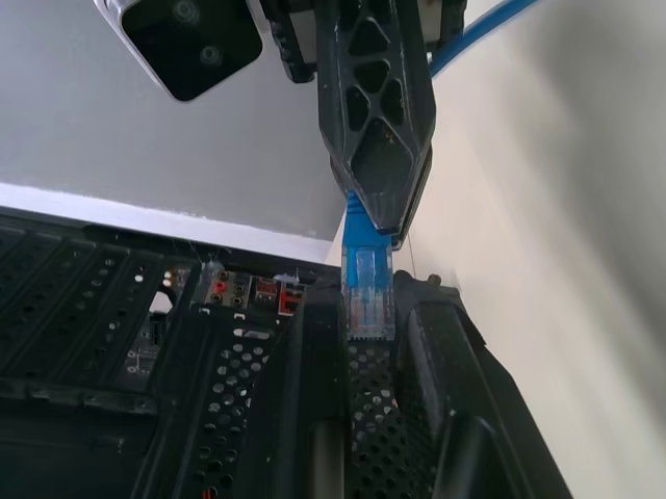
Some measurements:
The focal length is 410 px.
* **depth to point (350, 74):** 3.5 inches
* **closer to camera (point (566, 209) vs point (8, 230)):** point (566, 209)
* **point (416, 48) depth from viewpoint:** 3.5 inches
